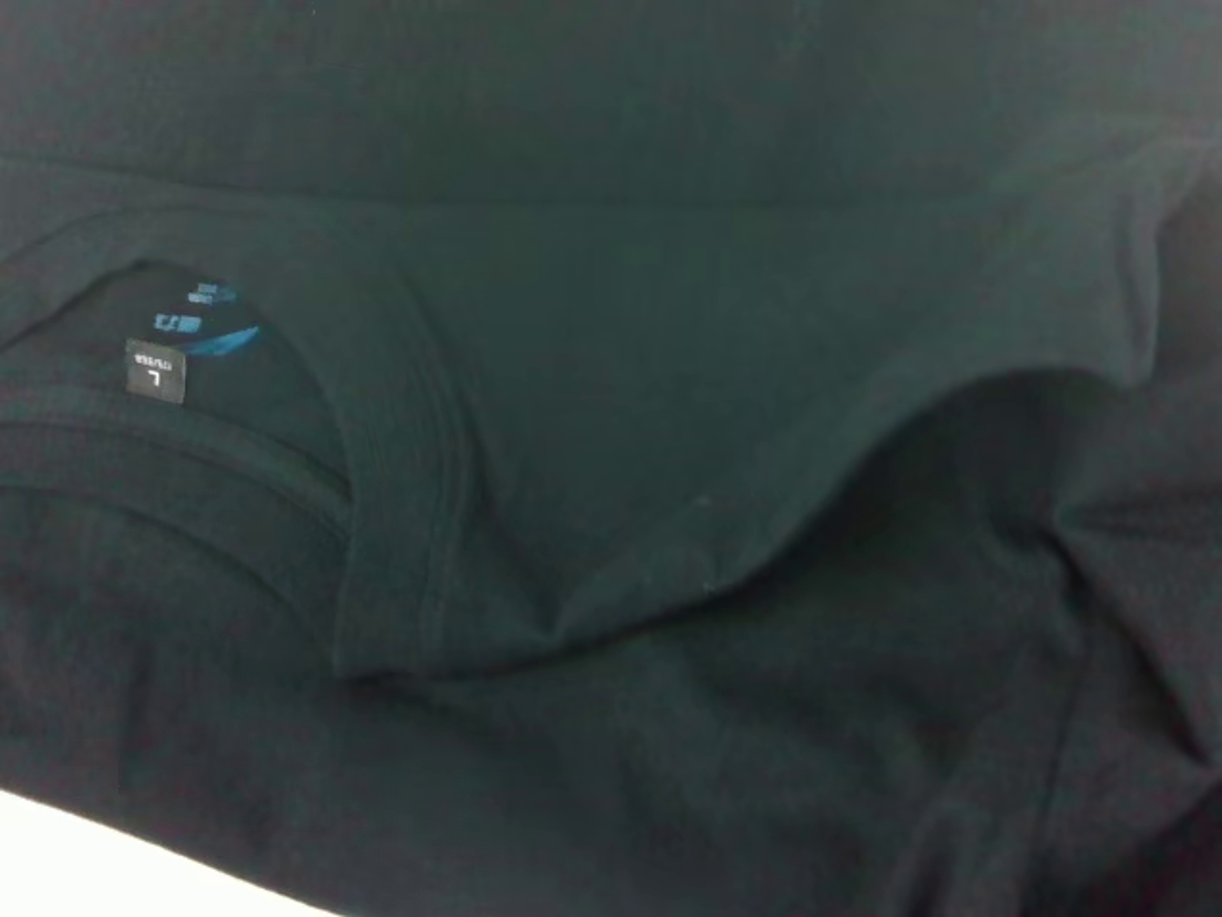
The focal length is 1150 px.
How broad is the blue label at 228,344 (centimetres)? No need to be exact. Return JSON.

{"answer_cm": 2}

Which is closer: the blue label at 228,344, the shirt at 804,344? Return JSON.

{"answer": "shirt"}

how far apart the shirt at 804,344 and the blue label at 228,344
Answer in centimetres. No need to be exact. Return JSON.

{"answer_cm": 15}

